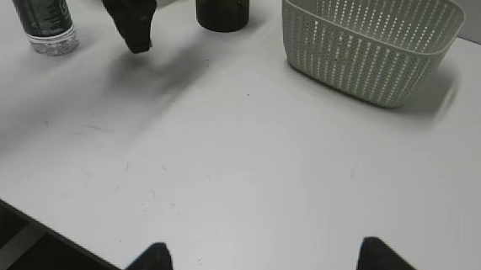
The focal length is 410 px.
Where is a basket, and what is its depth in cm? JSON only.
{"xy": [371, 46], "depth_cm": 45.4}
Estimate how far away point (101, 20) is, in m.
0.59
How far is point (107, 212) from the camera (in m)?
0.40
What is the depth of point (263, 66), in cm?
55.5
